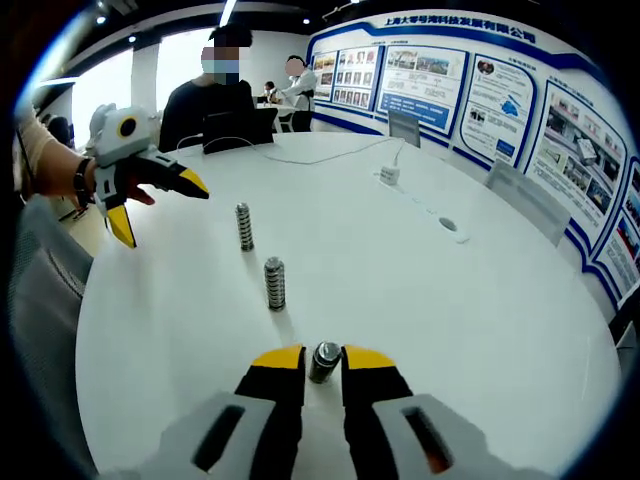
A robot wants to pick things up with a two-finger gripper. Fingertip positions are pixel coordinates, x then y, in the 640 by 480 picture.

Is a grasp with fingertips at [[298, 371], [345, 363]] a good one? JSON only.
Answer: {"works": true}

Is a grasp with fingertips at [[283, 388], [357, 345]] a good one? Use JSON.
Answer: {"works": true}

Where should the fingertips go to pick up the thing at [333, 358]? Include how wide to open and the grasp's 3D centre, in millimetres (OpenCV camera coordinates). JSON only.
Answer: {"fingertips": [[295, 356], [348, 377]], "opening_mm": 38, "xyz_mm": [-1, 78, 122]}

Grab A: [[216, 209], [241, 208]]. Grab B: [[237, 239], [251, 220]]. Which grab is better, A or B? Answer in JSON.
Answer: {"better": "B", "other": "misses"}

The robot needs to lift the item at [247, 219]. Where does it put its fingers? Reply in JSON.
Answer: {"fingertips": [[229, 229], [259, 229]]}

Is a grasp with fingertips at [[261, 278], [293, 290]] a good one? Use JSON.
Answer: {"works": true}

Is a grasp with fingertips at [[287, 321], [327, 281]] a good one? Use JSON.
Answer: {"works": false, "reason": "misses"}

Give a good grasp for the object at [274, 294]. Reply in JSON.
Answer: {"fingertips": [[263, 301], [286, 275]]}

